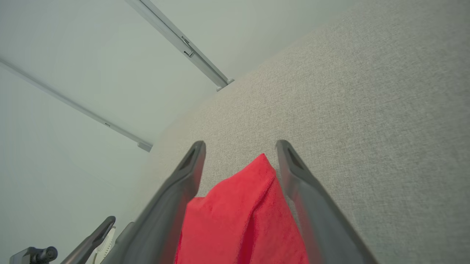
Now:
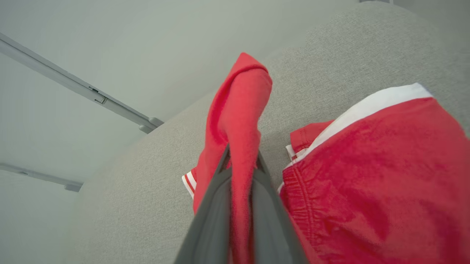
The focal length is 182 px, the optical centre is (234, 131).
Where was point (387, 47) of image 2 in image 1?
out of view
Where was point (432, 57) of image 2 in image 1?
out of view
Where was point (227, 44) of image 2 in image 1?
out of view
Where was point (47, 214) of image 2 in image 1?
[119, 166]
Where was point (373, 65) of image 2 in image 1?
out of view
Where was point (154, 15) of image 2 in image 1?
out of view
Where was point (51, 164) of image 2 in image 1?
[131, 119]
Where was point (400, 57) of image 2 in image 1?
out of view
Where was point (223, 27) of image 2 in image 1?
out of view
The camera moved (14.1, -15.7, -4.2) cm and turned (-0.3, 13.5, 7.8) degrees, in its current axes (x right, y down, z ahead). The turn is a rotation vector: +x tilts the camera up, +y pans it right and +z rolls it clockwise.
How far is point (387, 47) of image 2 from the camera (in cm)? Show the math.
Same point in image 1: out of view, so can't triangulate
Estimated depth ≈ 19.4 cm
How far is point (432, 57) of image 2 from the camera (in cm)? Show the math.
Same point in image 1: out of view, so can't triangulate
Estimated depth ≈ 16.5 cm
